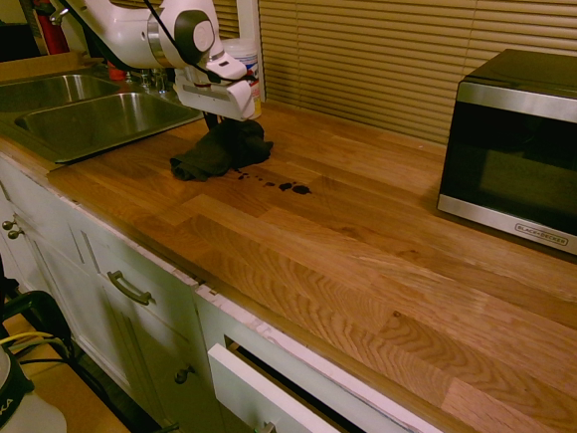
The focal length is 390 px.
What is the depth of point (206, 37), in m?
0.668
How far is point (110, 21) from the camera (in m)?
0.625
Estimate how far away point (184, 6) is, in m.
0.641
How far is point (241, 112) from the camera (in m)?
0.764
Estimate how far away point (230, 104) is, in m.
0.772
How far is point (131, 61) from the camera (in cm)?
65.7
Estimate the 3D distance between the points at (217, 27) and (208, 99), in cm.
14.2
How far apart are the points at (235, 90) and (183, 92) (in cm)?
16.9
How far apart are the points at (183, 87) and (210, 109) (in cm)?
8.2
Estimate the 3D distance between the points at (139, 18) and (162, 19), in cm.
4.2
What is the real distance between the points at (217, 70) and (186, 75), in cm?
7.6
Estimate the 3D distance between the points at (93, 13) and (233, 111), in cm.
27.8
